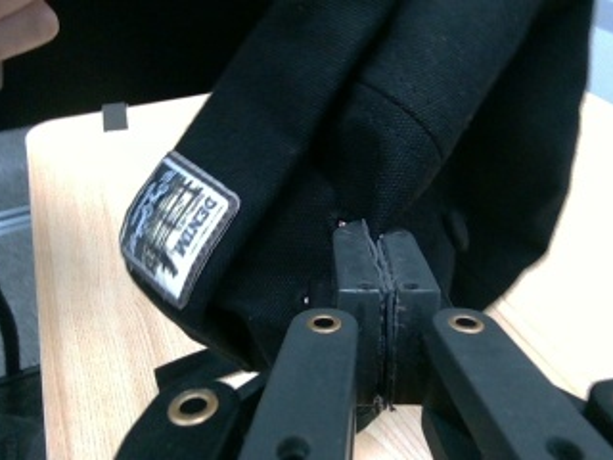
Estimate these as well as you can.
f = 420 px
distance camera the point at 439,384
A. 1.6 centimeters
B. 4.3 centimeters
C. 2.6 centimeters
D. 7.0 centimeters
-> D
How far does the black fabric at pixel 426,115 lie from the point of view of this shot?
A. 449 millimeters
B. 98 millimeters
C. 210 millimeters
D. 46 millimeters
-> B
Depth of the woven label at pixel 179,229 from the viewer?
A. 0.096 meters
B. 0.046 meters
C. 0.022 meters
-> A
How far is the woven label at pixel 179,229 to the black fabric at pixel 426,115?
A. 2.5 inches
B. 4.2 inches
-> A
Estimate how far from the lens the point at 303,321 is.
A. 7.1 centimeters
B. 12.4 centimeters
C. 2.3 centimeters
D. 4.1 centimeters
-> A
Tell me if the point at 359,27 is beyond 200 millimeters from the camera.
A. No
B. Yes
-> A
